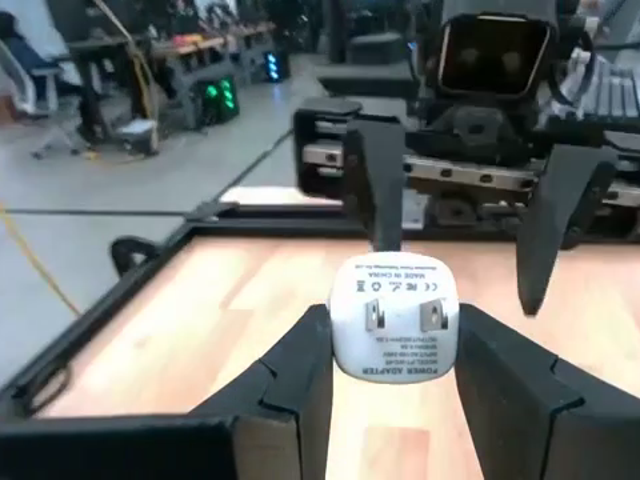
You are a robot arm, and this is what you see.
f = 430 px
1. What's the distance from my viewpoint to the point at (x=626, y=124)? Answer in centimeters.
56.9 cm.
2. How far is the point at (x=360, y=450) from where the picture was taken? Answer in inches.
12.2 in.
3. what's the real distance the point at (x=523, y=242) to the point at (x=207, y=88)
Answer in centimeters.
498.8 cm.
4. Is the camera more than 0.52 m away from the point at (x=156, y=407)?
No.
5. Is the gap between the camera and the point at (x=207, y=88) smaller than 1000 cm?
Yes.
